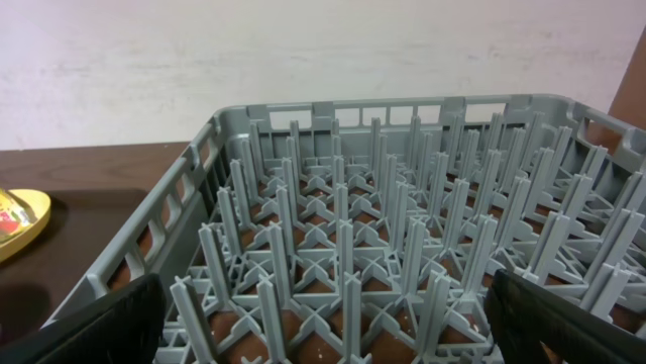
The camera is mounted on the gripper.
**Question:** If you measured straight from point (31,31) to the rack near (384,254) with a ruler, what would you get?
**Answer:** 63.3 cm

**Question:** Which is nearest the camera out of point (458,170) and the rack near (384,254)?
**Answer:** the rack near (384,254)

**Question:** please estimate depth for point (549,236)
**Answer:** 24.9 cm

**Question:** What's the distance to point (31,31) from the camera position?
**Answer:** 51.4 cm

